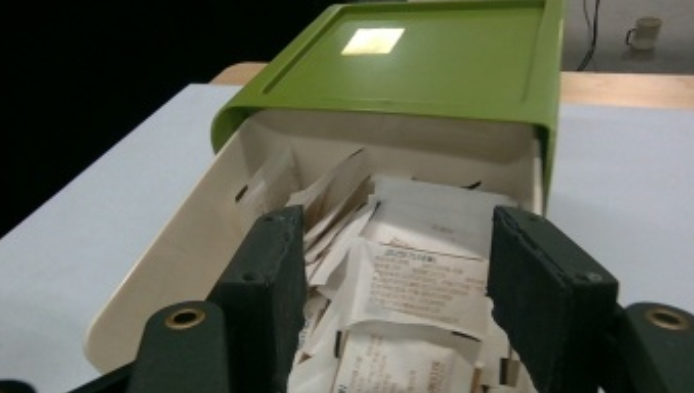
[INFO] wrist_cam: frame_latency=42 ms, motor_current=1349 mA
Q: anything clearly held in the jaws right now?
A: no, the jaws are open
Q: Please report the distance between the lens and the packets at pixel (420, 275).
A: 0.173 meters, roughly.
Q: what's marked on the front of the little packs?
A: small lines of printed text
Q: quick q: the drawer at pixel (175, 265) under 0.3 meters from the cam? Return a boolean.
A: true
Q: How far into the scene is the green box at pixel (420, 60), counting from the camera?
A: The green box at pixel (420, 60) sits about 0.210 meters away.
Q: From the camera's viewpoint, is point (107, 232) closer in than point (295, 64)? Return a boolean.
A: false
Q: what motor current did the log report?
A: The log reported a motor current of 1349 mA.
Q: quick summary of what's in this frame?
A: A dark two-jawed gripper is over an open off-white drawer of paper packets, in a green housing on a pale tabletop.
